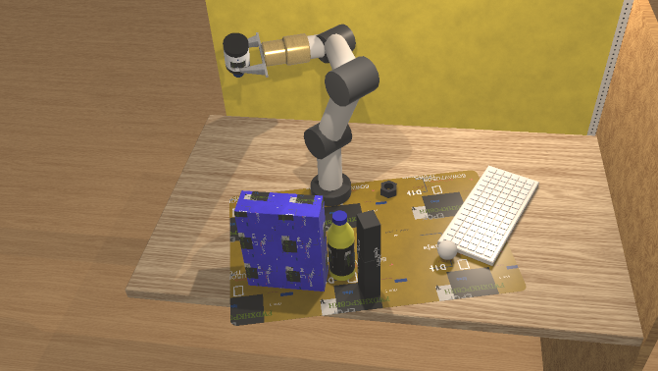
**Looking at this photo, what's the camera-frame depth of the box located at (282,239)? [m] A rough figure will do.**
1.3 m

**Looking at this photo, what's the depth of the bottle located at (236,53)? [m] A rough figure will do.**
1.6 m

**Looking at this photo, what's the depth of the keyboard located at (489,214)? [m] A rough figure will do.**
1.5 m

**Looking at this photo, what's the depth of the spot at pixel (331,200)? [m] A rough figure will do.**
1.6 m

